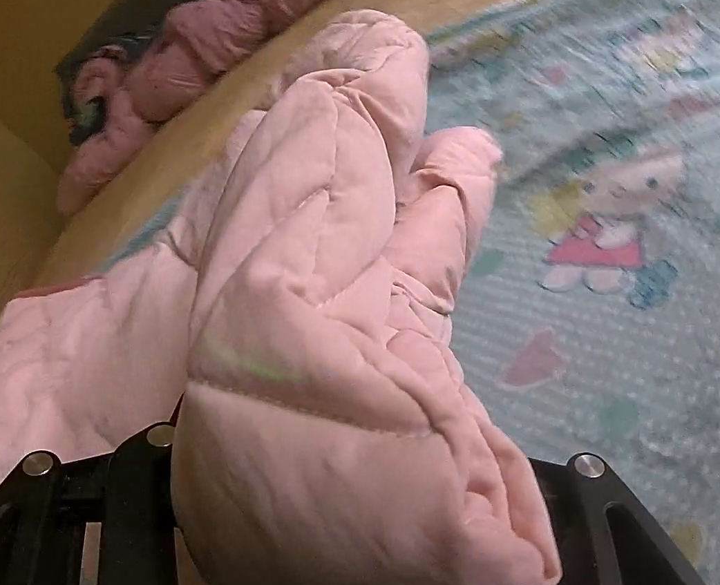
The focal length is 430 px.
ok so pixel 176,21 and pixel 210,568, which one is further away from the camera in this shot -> Pixel 176,21
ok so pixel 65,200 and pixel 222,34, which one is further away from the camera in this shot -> Pixel 65,200
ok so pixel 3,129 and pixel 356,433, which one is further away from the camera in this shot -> Pixel 3,129
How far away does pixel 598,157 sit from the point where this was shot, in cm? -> Approx. 21.5 centimetres
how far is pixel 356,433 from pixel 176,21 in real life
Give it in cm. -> Approx. 143.1 centimetres
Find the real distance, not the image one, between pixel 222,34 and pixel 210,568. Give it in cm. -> Approx. 134.2 centimetres
